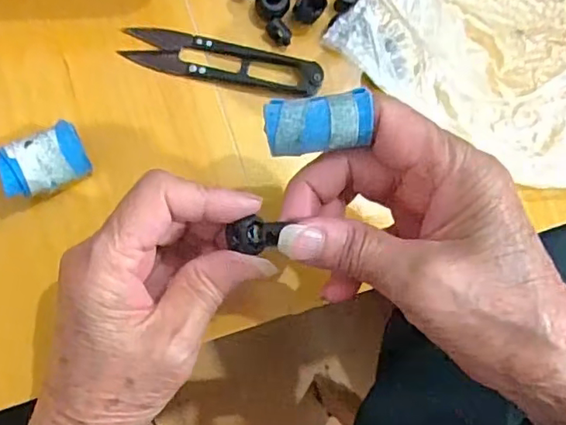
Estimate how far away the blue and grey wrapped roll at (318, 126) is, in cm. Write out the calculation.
Edge pixels: (264, 130), (375, 114)
Physical size ≈ 4.2 cm
Size in pixels = √((375 − 264)² + (130 − 114)²) = 112 px
Focal length ≈ 570 px
Depth = focal length × physical size ÷ size in pixels = 570 × 4.2 ÷ 112 = 21.4 cm
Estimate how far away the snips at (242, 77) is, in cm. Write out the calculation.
Edge pixels: (119, 51), (318, 90)
Physical size ≈ 10.4 cm
Size in pixels = √((318 − 119)² + (90 − 51)²) = 203 px
Depth = focal length × physical size ÷ size in pixels = 570 × 10.4 ÷ 203 = 29.2 cm
